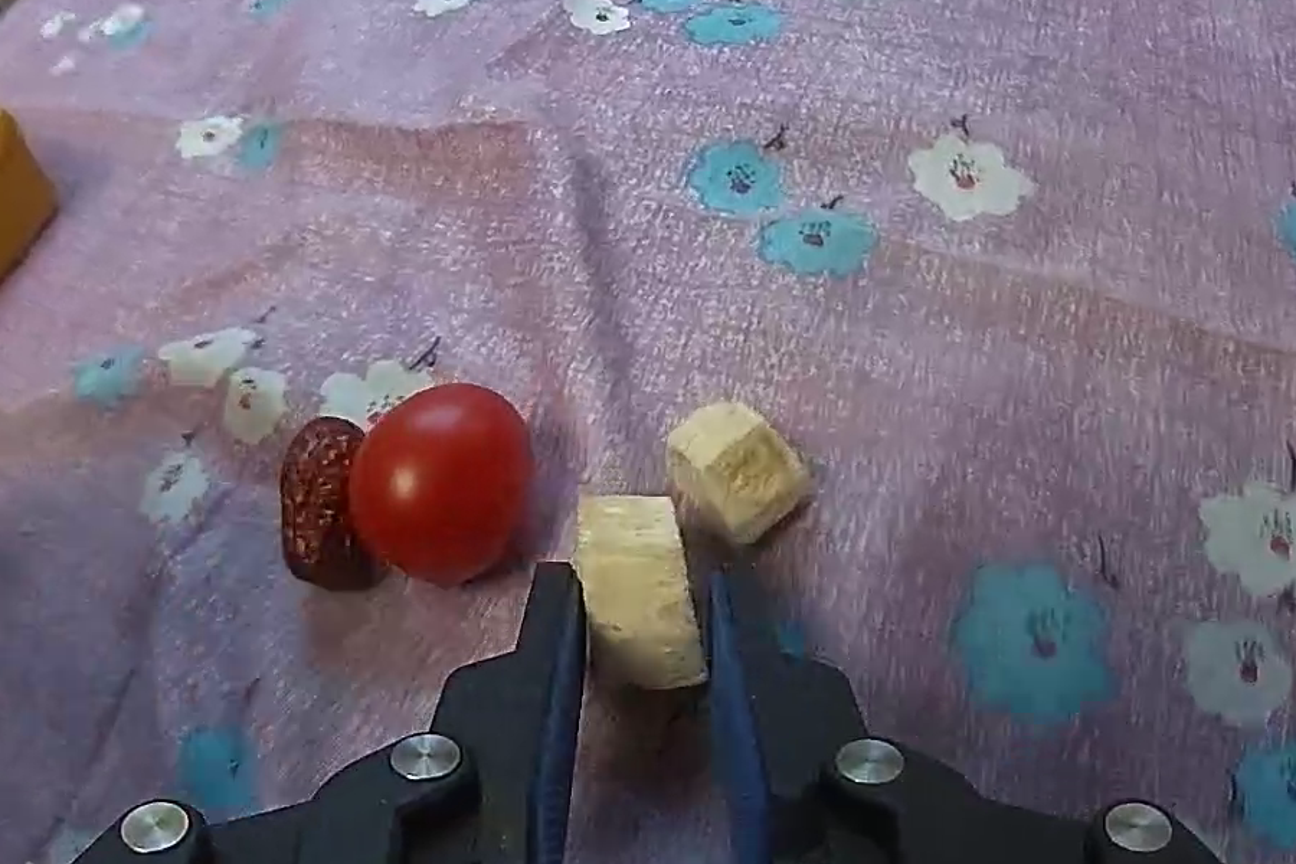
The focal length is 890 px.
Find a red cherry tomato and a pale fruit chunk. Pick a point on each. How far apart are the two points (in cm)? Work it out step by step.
Red cherry tomato: at (438, 488), depth: about 12.9 cm
Pale fruit chunk: at (630, 540), depth: about 11.6 cm
Difference across the image: about 2.9 cm
Depth difference = 12.9 - 11.6 = 1.3 cm
Distance = sqrt(difference across the image^2 + depth difference^2) = sqrt(2.9^2 + 1.3^2) = 3.2 cm
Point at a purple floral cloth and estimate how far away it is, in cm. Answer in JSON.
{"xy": [1149, 235], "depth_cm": 16.2}
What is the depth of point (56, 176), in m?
0.262
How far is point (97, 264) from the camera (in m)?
0.222
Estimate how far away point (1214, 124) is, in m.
0.179
